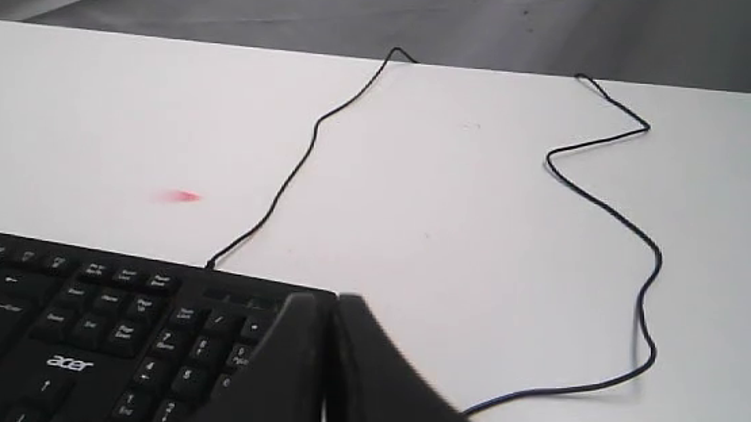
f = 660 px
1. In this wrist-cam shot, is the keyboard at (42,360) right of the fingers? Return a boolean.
False
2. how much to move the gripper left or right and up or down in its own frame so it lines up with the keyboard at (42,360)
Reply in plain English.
To center the keyboard at (42,360) on the tool axis, the gripper moves 13.0cm to the left and 11.3cm down.
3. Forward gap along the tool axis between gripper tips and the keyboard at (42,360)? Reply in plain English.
To be level with the keyboard at (42,360), the gripper must still advance 17.1cm.
